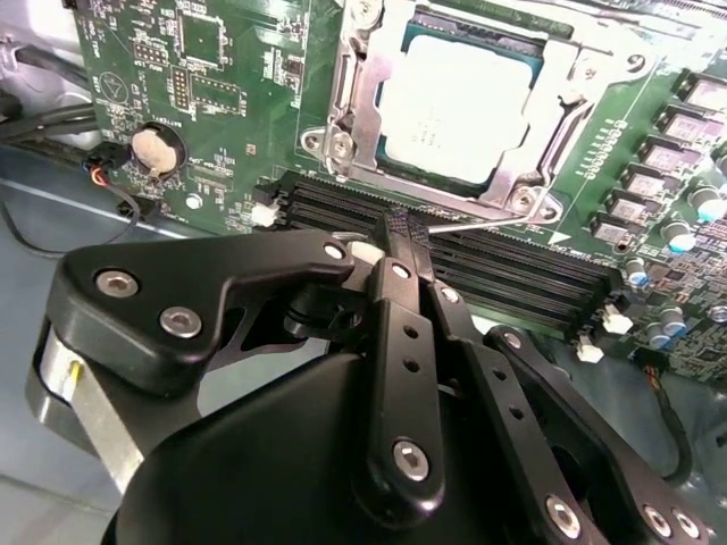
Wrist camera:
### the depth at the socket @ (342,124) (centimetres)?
16.1 centimetres

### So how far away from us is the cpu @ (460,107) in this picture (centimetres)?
14.5 centimetres

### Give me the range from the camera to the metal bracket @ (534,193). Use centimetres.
16.1 centimetres

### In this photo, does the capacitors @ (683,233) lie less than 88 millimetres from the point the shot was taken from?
no

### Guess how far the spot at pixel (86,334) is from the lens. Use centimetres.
6.7 centimetres

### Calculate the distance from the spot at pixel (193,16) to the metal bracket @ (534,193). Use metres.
0.134 metres

